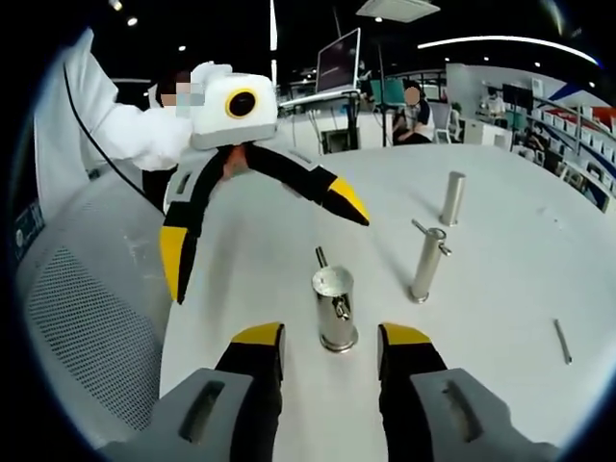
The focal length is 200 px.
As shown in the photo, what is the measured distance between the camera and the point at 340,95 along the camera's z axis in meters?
0.51

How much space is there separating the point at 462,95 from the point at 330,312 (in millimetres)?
5357

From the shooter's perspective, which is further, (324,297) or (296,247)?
(296,247)

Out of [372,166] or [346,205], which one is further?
[372,166]

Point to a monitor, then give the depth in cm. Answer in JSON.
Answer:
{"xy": [340, 61], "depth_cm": 52.7}

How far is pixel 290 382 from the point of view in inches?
4.10

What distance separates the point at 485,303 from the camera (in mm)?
122

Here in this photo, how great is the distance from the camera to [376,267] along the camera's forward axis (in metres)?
0.18

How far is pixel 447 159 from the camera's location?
425 mm

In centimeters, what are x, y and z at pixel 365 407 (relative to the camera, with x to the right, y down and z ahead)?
(2.6, 10.1, 8.5)

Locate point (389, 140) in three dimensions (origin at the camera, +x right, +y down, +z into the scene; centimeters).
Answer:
(73.7, -102.3, 193.8)

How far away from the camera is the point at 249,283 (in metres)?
0.18

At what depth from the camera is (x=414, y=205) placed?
25.8 cm

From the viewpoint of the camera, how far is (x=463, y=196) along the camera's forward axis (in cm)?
26.6

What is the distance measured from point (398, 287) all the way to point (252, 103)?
0.19 meters

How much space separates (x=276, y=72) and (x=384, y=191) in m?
4.79

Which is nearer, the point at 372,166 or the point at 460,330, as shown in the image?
the point at 460,330

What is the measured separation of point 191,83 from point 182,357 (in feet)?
0.74
